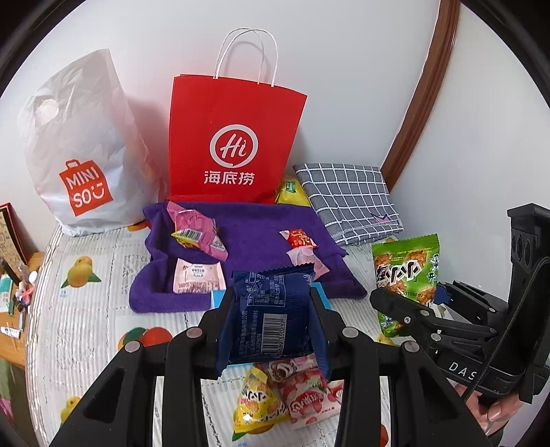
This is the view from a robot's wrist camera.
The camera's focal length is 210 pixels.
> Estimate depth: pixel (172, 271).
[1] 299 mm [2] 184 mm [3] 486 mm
1
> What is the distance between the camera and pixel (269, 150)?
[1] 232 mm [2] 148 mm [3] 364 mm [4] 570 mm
3
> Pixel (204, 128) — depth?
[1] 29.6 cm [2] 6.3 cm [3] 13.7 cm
1
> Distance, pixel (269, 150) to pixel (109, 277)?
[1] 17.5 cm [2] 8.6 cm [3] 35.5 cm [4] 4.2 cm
3
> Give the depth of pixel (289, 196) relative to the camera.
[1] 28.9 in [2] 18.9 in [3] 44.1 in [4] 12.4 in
2
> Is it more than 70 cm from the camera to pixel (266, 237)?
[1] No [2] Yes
1
